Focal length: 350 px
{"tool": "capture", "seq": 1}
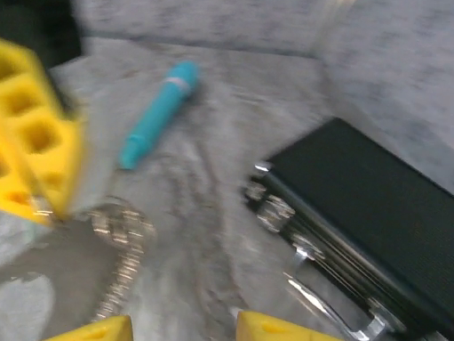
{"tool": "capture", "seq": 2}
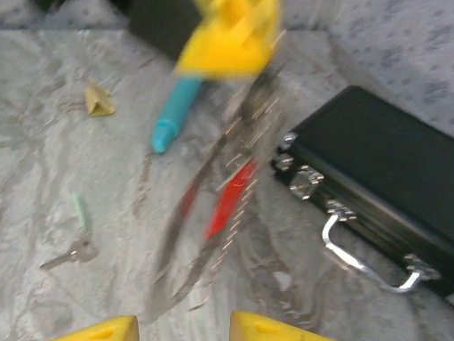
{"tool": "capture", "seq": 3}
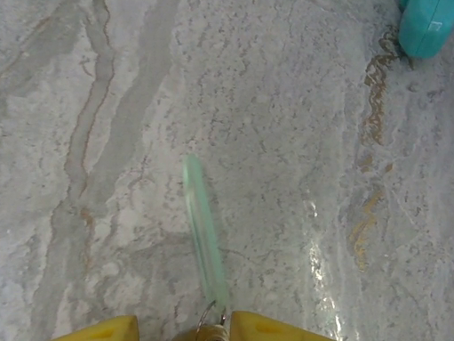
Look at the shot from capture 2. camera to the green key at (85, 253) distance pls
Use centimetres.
approx. 33.5 cm
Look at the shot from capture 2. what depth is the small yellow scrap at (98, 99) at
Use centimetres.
approx. 45.6 cm
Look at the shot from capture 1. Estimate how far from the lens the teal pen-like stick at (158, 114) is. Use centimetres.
approx. 45.6 cm
